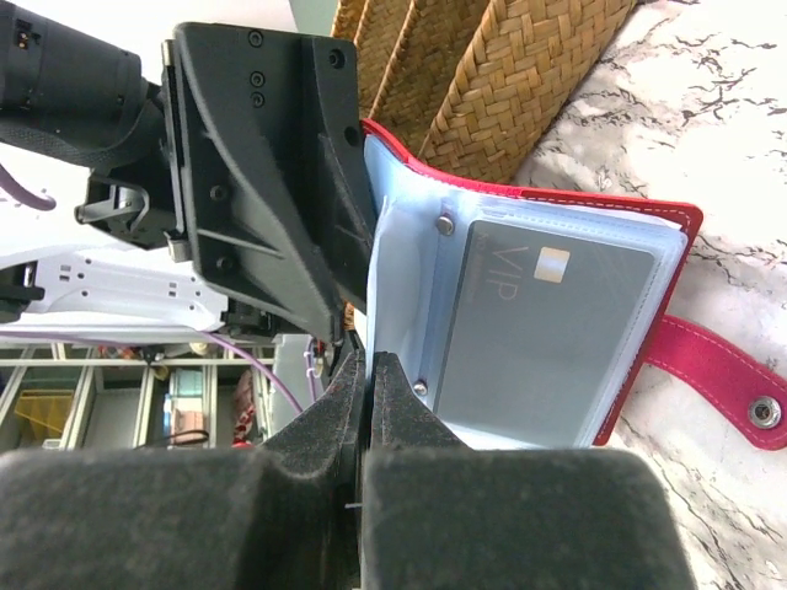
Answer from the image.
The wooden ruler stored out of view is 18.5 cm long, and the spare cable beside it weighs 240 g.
Operator: From where this photo was taken, how far away is the grey VIP card at (541, 333), in centimeters? Answer in JSON.
Robot: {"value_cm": 14.6}
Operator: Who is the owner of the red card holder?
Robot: The photo does not show who owns the red card holder, so this cannot be determined.
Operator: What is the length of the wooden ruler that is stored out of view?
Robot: 18.5 cm
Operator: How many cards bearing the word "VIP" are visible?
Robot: One card
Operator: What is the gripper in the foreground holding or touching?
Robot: A clear plastic sleeve of the red card holder
